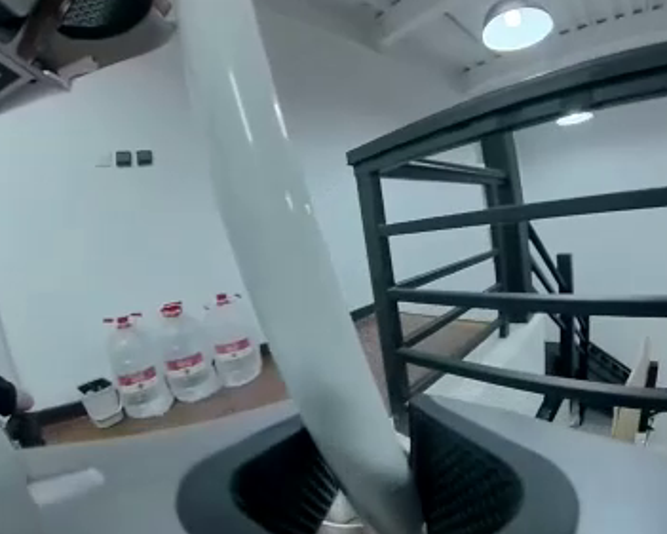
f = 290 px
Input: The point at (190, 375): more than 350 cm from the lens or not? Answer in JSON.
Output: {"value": false}
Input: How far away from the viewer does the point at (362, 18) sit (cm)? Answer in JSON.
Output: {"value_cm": 231.9}
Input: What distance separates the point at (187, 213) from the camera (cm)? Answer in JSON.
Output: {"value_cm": 168.3}
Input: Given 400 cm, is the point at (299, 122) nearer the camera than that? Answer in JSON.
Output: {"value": true}
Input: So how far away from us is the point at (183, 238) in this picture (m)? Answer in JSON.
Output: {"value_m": 1.674}
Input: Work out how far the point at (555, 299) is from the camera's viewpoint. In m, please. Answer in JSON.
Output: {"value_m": 0.416}
